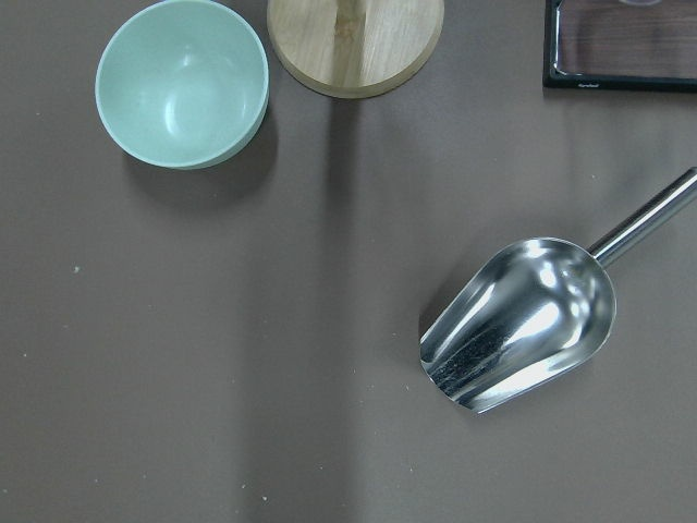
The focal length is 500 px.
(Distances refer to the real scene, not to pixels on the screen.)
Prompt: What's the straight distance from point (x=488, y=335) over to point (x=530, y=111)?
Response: 0.188 m

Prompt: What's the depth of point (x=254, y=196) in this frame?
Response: 0.426 m

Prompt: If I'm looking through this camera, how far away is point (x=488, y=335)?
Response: 0.380 m

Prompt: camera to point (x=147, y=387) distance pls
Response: 0.416 m

